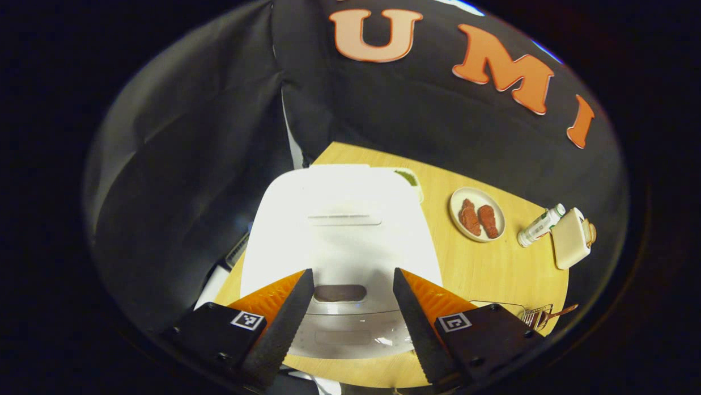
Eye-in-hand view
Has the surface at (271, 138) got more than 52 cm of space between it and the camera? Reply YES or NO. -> YES
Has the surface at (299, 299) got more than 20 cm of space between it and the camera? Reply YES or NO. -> NO
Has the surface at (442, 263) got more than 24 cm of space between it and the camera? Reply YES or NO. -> YES
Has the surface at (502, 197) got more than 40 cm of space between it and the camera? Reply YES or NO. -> YES
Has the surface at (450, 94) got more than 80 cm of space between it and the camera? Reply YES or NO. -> NO
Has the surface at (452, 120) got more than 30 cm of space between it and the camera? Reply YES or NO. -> YES
